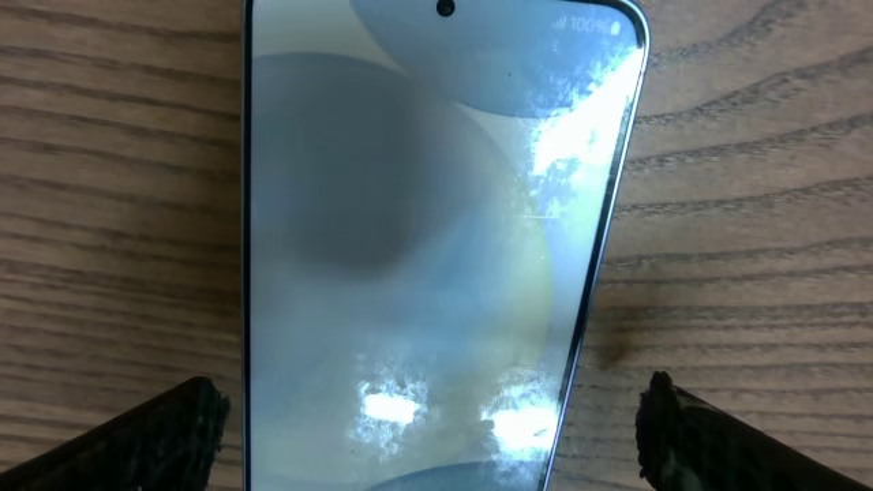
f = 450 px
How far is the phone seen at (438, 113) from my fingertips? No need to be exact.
6 cm.
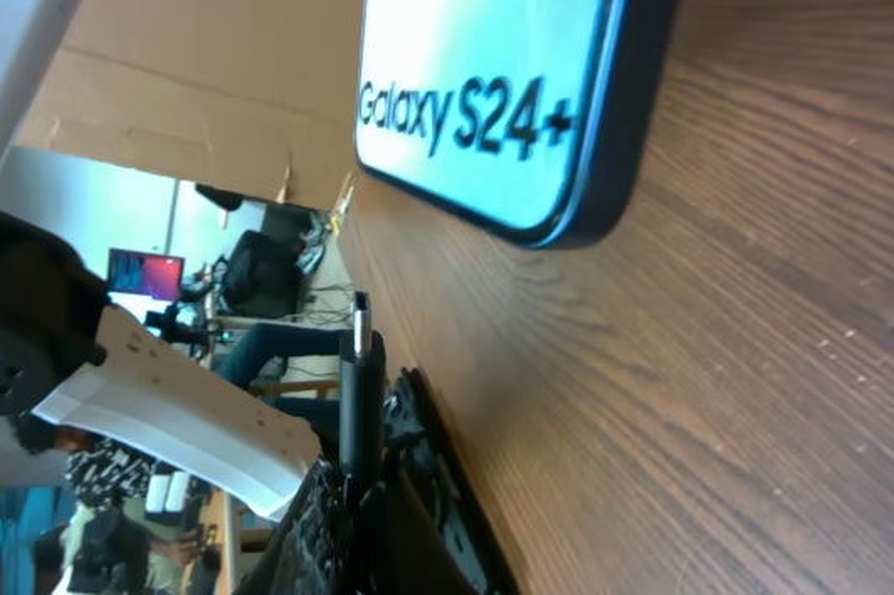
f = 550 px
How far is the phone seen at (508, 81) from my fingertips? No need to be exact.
7 cm.
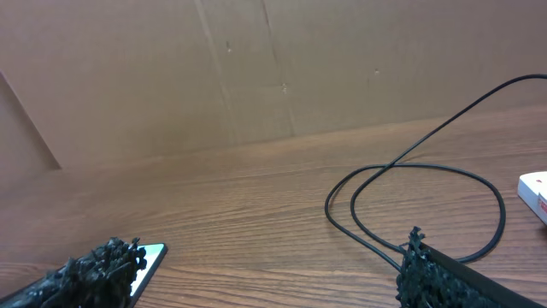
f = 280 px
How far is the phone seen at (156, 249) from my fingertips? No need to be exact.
36 cm.
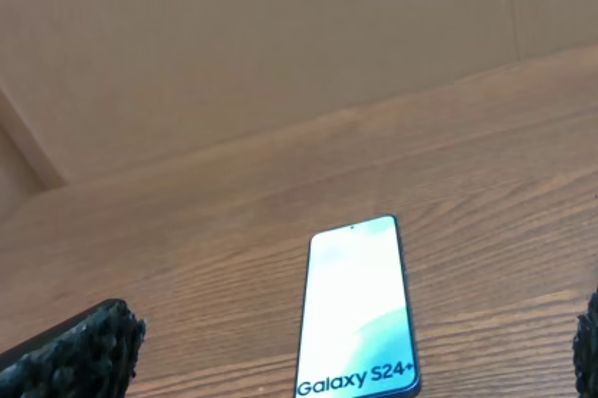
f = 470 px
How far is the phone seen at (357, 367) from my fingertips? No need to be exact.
20 cm.
